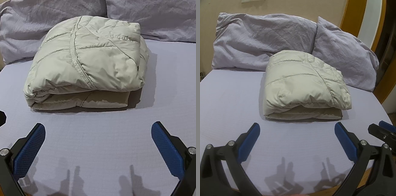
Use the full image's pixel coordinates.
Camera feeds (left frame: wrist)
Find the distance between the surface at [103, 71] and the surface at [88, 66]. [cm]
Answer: Roughly 2.8 cm.
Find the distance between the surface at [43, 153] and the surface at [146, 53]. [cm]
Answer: Roughly 31.9 cm.
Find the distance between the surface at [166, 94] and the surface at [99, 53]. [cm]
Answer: Roughly 16.8 cm.
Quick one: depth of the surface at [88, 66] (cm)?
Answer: Looks like 22.9 cm.
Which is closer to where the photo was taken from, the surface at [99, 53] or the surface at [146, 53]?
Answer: The surface at [99, 53] is nearer.
